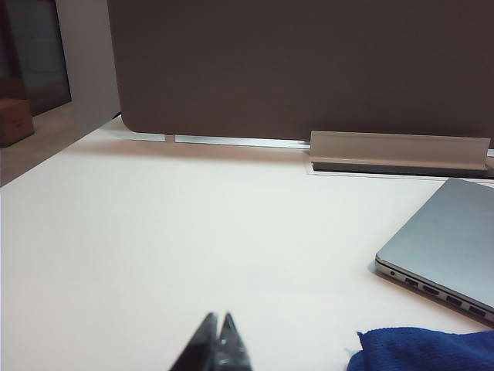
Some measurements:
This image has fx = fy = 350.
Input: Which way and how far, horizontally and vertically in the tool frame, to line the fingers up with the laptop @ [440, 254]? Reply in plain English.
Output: It's 21.9 centimetres to the right and 18.3 centimetres down in the gripper's frame.
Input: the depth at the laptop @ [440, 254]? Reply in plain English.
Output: I'd say 40.1 centimetres.
